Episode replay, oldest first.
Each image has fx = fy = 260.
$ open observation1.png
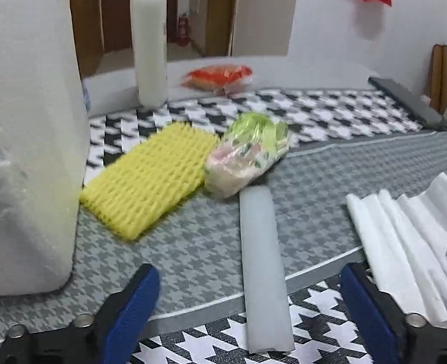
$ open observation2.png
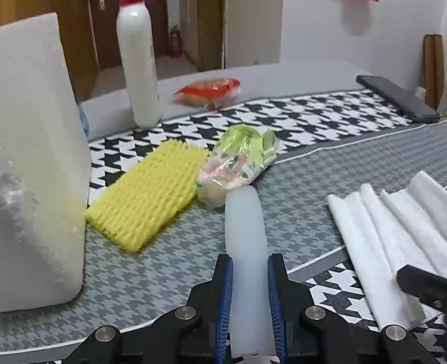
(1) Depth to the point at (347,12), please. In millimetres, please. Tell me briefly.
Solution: 1155 mm.
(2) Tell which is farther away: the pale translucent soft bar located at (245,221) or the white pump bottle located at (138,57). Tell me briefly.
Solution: The white pump bottle.
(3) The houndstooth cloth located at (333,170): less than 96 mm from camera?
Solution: no
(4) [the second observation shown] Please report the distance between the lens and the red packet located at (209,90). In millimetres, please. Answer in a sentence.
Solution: I'd estimate 328 mm.
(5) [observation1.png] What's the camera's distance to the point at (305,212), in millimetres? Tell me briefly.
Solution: 181 mm.
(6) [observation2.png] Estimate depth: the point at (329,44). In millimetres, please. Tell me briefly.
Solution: 1269 mm, roughly.
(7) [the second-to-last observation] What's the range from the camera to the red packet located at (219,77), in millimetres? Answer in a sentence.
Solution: The red packet located at (219,77) sits about 308 mm away.
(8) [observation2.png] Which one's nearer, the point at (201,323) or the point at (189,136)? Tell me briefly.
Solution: Looks like the point at (201,323).
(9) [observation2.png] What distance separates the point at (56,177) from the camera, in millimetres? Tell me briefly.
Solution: Approximately 152 mm.
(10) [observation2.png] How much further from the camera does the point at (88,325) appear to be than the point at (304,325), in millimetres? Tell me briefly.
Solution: 64 mm, approximately.
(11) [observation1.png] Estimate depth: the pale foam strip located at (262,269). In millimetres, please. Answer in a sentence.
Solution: The camera is 137 mm from the pale foam strip located at (262,269).
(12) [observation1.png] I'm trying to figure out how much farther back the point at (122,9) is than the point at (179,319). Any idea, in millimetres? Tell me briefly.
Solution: 2653 mm more distance.
